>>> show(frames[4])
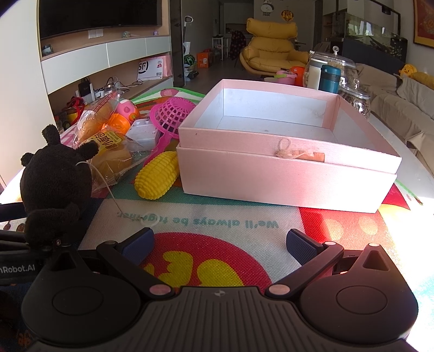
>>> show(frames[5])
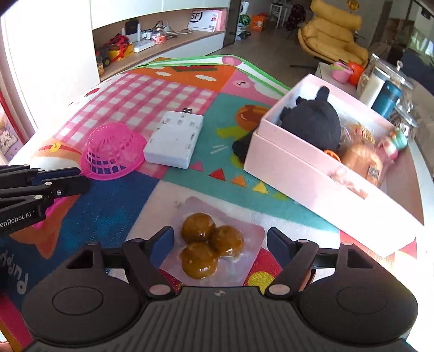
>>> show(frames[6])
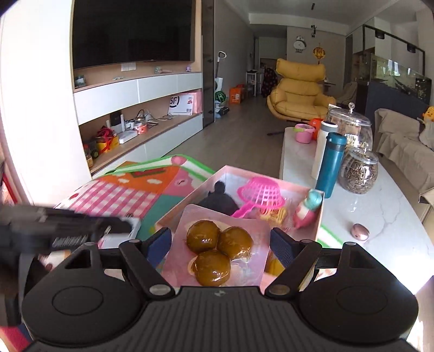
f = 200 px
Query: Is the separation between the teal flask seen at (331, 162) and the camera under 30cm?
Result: no
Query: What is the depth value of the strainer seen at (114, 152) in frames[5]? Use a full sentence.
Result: The strainer seen at (114, 152) in frames[5] has a depth from the camera of 20.7cm.
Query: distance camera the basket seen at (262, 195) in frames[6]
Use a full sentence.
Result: The photo places the basket seen at (262, 195) in frames[6] at a depth of 31.1cm.
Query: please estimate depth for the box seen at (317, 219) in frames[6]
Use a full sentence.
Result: The box seen at (317, 219) in frames[6] is at a depth of 27.2cm.
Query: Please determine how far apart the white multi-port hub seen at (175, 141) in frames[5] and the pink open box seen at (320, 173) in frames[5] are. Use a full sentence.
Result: Taking depth into account, the white multi-port hub seen at (175, 141) in frames[5] and the pink open box seen at (320, 173) in frames[5] are 14.5cm apart.
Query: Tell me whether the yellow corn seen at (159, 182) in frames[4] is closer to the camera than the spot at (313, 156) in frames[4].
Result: no
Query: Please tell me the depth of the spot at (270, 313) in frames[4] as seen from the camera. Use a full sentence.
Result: The spot at (270, 313) in frames[4] appears at a camera distance of 4.5cm.
